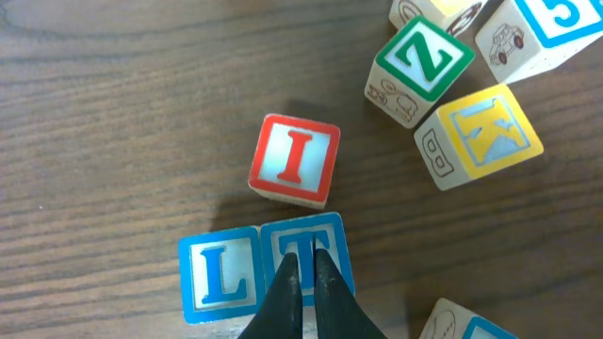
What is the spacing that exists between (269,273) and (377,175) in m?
0.068

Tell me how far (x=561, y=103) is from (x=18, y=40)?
28.7cm

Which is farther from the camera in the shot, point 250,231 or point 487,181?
point 487,181

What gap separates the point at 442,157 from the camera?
12.5cm

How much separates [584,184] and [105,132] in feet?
0.756

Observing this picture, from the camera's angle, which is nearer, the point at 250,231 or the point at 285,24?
the point at 250,231

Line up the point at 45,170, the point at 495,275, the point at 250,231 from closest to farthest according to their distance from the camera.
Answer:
the point at 250,231 < the point at 495,275 < the point at 45,170

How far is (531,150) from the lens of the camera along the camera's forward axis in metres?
0.111

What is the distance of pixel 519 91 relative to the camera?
148 mm

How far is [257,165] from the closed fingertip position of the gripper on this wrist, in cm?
4.5

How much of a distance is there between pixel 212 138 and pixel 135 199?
0.047 m

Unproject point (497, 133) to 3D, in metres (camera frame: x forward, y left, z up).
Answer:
(0.114, -0.074, 0.013)

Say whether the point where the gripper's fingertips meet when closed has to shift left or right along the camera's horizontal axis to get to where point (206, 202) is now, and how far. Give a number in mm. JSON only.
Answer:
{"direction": "left", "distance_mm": 43}

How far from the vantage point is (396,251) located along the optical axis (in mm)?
135

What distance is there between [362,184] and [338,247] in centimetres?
4.3

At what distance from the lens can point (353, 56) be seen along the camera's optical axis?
157 mm

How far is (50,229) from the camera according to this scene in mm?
146

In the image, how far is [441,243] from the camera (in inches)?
5.31

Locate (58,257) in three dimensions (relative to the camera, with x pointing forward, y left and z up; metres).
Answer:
(0.143, 0.113, -0.042)

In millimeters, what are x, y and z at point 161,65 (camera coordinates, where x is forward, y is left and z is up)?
(162, 73, 55)

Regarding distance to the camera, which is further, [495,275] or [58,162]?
[58,162]

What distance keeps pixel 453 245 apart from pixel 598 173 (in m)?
0.075

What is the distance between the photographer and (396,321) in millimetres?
129

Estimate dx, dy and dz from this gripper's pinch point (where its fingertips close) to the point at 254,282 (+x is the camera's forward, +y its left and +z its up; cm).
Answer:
(1.2, 1.5, -0.5)

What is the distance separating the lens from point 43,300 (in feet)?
0.455

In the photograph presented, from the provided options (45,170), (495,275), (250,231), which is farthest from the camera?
(45,170)

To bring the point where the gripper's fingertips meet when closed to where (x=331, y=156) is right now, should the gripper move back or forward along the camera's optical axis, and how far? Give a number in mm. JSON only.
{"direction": "forward", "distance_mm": 21}
